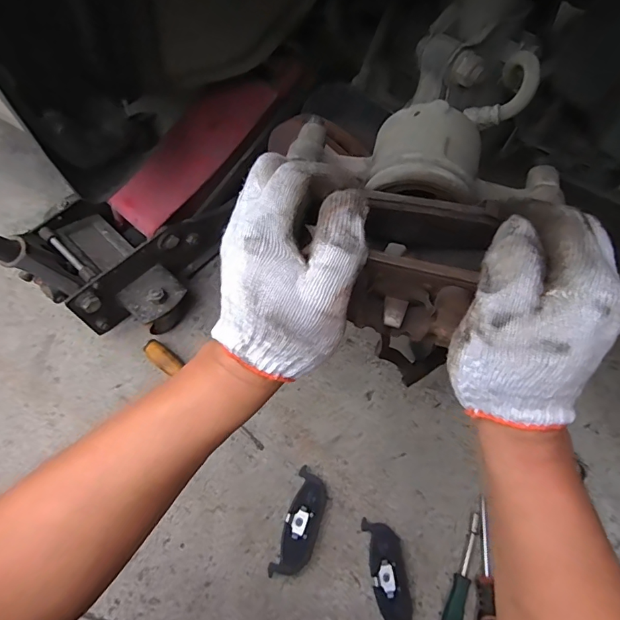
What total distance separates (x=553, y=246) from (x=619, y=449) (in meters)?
0.641

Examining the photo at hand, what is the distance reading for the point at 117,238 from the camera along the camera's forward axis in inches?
29.48

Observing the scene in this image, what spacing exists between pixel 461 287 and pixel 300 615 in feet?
1.869

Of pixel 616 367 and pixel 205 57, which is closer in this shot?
pixel 205 57

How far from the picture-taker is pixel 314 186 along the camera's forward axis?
9.84 inches

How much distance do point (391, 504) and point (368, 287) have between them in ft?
1.695

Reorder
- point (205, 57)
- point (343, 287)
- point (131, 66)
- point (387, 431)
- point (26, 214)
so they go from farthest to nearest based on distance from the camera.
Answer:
1. point (26, 214)
2. point (387, 431)
3. point (205, 57)
4. point (131, 66)
5. point (343, 287)

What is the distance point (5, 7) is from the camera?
14.38 inches

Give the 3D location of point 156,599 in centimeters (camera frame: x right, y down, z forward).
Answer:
(-20.5, 38.6, 62.3)

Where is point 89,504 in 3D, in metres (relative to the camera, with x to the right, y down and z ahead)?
(-0.127, 0.111, 0.263)

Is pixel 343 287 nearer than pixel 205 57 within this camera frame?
Yes

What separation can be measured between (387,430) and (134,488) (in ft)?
1.678

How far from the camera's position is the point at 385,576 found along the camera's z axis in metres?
0.618

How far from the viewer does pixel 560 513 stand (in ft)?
0.776

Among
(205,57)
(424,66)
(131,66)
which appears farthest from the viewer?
(205,57)

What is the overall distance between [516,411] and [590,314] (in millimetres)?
62

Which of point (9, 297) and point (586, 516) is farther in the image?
point (9, 297)

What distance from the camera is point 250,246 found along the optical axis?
0.783 ft

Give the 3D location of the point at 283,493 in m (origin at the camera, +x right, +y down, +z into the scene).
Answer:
(-0.039, 0.271, 0.679)

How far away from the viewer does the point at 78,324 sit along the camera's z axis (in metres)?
0.813

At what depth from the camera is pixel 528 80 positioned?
0.275 meters

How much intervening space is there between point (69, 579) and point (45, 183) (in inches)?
37.20

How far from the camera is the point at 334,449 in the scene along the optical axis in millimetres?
703
